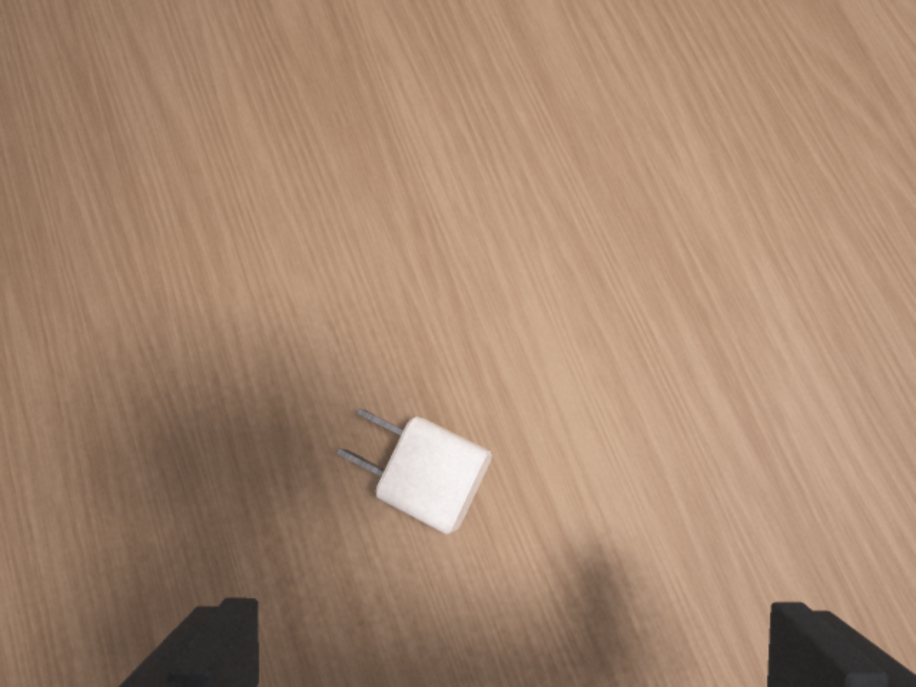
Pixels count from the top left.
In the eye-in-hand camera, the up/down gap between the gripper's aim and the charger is 0.5 cm up.
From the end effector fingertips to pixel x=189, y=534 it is 14.1 cm.
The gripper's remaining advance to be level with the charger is 7.9 cm.
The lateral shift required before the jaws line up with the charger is 1.6 cm left.
